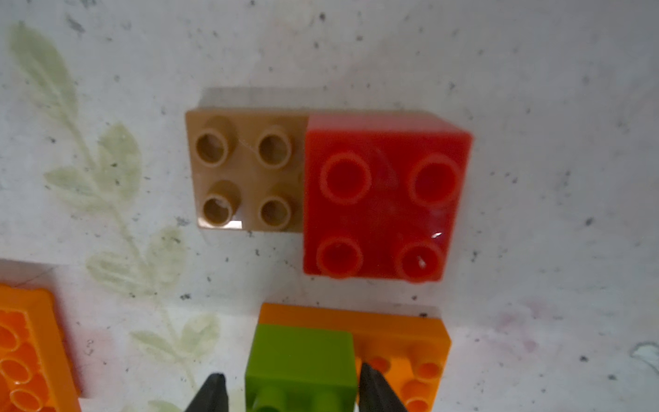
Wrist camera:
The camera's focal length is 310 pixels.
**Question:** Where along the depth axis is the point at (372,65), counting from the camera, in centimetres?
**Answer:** 8.4 centimetres

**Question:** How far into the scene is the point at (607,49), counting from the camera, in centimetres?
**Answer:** 8.5 centimetres

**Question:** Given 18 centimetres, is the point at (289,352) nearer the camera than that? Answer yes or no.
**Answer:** yes

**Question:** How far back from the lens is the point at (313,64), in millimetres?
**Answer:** 83 millimetres

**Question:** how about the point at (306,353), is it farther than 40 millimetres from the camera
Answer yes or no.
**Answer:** yes

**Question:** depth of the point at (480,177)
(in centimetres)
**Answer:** 9.6 centimetres

